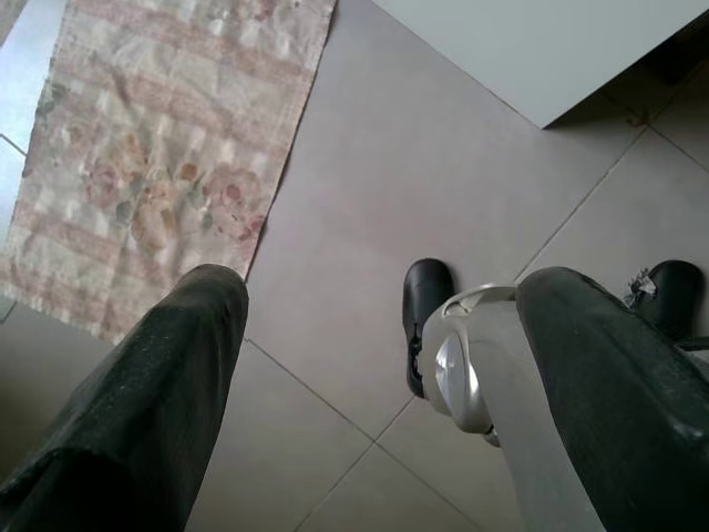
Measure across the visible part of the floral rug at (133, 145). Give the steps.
Actual span ≈ 38.2 cm
Endpoints: (35, 118), (276, 185)
Apparent span = sqrt((276 - 35)^2 + (185 - 118)^2) = 250 px
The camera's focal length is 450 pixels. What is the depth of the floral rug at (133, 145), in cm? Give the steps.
Distance from the camera = focal length * actual span / apparent span = 450 * 38.2 / 250 = 68.8 cm
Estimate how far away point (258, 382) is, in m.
0.68
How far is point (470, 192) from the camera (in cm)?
61.7
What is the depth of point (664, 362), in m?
0.06
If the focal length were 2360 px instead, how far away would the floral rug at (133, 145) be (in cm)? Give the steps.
Distance from the camera = focal length * actual span / apparent span = 2360 * 38.2 / 250 = 360.6 cm
